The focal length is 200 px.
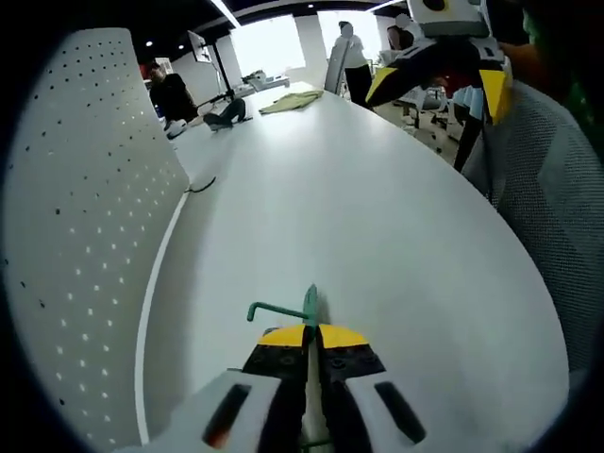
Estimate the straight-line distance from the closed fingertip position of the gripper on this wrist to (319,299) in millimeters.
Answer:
26

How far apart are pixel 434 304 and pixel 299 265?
11.7cm

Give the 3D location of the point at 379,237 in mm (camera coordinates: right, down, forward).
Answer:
(65, 5, 174)

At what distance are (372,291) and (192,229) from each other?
0.233 m

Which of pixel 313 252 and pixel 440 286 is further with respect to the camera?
pixel 313 252

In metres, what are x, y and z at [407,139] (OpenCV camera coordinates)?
(0.176, -0.165, 0.298)

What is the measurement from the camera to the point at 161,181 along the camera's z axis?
241 mm

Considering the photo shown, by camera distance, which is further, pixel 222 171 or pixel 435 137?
pixel 435 137

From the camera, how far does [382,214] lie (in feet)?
0.628

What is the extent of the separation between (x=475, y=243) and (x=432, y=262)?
59mm

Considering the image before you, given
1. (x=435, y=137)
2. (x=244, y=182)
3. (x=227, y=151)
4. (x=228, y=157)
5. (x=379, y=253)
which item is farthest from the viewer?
(x=435, y=137)

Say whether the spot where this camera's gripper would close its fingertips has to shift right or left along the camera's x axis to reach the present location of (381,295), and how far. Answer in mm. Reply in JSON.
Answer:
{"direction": "right", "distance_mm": 58}

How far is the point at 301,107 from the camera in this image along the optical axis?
1.872 feet

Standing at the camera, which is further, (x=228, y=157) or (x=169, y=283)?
(x=228, y=157)

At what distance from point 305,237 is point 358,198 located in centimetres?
7.5

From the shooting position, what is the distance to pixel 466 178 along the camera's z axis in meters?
0.207

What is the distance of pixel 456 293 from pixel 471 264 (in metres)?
0.035

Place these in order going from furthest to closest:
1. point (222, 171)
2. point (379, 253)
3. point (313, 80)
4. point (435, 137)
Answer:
point (313, 80) > point (435, 137) > point (222, 171) > point (379, 253)

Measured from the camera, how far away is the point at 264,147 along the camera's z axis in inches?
14.61

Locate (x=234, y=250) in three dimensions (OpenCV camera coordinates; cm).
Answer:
(-7.8, 2.0, 19.8)

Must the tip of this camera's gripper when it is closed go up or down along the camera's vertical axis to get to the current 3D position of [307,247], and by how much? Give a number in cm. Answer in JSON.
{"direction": "up", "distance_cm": 3.6}

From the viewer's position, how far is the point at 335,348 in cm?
7.6

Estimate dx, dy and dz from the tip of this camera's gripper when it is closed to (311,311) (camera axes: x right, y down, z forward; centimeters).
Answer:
(0.5, 0.4, 0.3)

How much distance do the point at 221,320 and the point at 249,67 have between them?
5631mm

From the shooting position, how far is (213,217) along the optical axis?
0.809ft

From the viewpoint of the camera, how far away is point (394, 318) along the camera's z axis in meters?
0.124

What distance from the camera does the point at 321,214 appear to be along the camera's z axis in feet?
0.682
